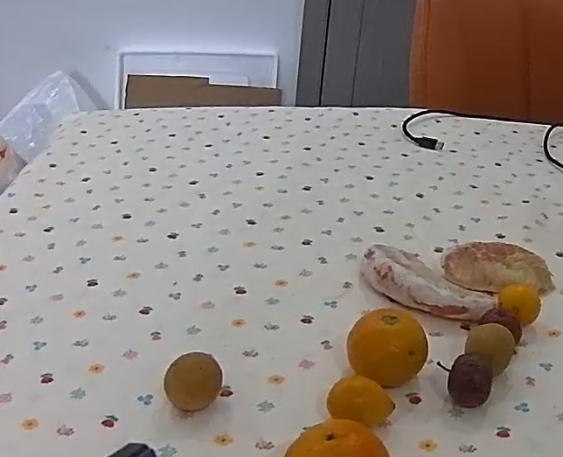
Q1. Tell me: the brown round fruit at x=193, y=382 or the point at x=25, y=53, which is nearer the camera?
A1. The brown round fruit at x=193, y=382

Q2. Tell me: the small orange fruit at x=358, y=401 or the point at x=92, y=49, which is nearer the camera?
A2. The small orange fruit at x=358, y=401

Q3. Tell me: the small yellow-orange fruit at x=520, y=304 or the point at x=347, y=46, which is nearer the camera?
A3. The small yellow-orange fruit at x=520, y=304

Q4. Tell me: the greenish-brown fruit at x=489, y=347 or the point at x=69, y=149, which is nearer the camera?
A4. The greenish-brown fruit at x=489, y=347

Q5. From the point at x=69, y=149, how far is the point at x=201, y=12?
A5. 52.9 in

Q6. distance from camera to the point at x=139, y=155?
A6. 22.2 in

